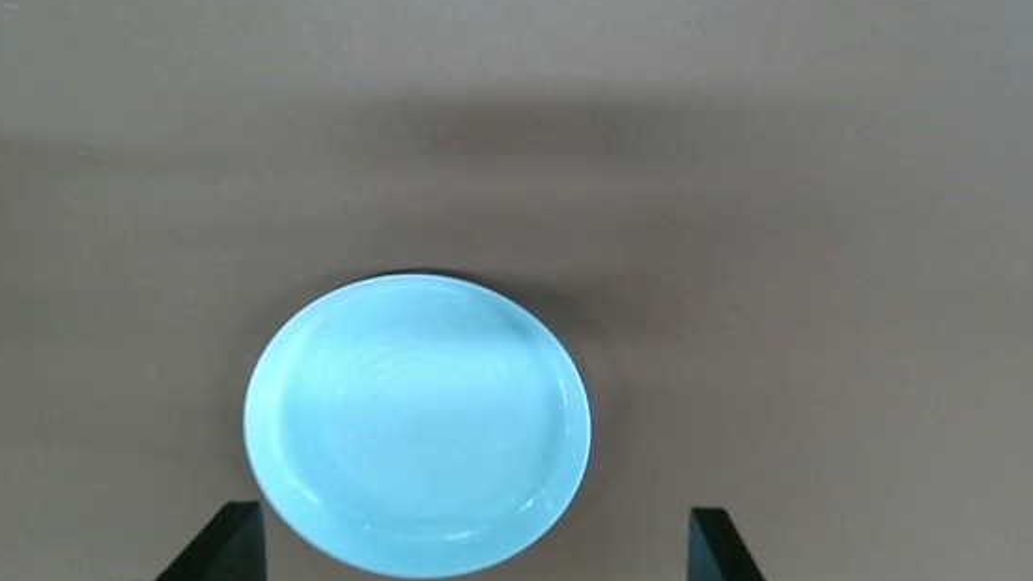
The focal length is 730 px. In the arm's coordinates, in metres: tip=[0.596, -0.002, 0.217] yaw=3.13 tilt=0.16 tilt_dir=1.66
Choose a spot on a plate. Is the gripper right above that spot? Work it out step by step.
Plate: at (417, 410)
Where the gripper would land: (498, 259)
Error right in the picture ≈ -0.047 m
Error up in the picture ≈ -0.087 m
Picture right, in the arm's axes = (cos(yaw), sin(yaw)) = (cos(3.13), sin(3.13)) = (-1.000, 0.012)
Picture up, in the arm's axes = (-sin(yaw), cos(yaw)) = (-0.012, -1.000)
Move = error right · picture right + error up · picture up = -0.047 · (-1.000, 0.012) + (-0.087) · (-0.012, -1.000) = (0.048, 0.086) m
New position = tip + move = (0.596, -0.002) + (0.048, 0.086) = (0.644, 0.084) m
Length of the move = √(0.048² + 0.086²) = 0.098 m
Lined up (within 0.02 m)? 0.098 ≥ 0.02, so no
